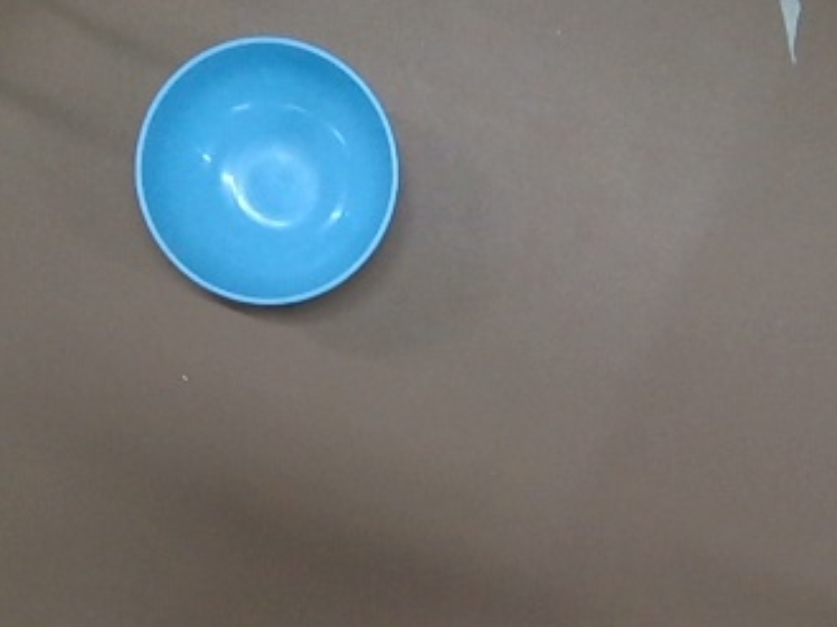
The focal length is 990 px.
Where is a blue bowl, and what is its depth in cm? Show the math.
Position in the image: (267, 163)
Endpoints: (267, 39), (267, 303)
Size in pixels = 303 - 39 = 264 px
Physical size ~ 13.5 cm
Distance from the camera = focal length * physical size / size in pixels = 990 * 13.5 / 264 = 50.6 cm
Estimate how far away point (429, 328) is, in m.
0.564
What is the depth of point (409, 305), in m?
0.562
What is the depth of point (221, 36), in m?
0.542
